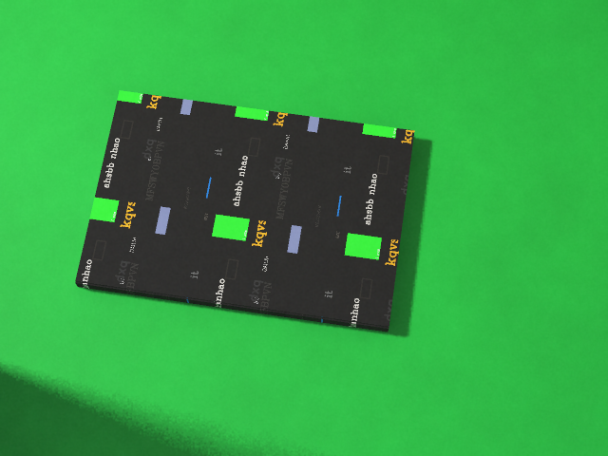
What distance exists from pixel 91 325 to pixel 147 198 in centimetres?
8.8

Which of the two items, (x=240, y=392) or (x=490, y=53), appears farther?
(x=490, y=53)

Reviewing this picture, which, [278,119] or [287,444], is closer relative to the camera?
[287,444]

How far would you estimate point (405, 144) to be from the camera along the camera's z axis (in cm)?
73.8

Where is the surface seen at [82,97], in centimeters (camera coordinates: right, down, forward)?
(-14.9, -8.8, 76.1)

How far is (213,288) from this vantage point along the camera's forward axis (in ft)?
2.312

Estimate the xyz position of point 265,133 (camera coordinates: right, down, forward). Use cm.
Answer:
(-2.5, -6.2, 74.1)

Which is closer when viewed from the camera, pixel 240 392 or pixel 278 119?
pixel 240 392

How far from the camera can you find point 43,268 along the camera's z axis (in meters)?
0.719

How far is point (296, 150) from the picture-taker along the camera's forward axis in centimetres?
73.7

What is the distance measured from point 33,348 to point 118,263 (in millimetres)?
73

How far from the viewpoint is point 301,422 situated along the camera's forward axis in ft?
2.248

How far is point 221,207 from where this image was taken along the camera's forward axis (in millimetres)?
723

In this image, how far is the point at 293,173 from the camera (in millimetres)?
731

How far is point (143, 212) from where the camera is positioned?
0.722 metres

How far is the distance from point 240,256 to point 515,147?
0.642ft

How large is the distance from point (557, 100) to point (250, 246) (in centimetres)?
23.0

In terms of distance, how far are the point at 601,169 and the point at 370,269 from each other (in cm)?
16.9

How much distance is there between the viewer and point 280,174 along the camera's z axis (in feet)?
2.399

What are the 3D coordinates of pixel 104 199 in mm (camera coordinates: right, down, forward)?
(-128, -19, 726)

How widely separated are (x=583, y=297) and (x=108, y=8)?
1.229 ft
